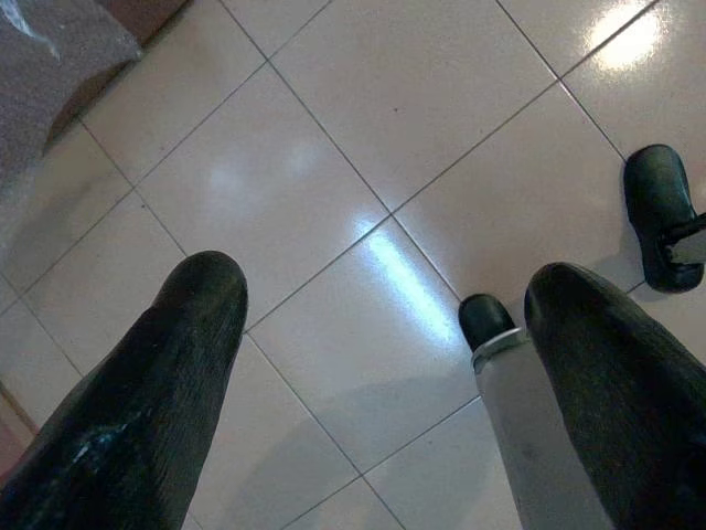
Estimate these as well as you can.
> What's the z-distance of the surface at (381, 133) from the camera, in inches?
approx. 25.1in
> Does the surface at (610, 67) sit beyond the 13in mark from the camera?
yep
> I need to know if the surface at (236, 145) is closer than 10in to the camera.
nope
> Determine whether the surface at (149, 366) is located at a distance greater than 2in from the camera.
yep
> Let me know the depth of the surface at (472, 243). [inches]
approx. 25.0in
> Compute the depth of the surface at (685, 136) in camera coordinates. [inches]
approx. 22.5in
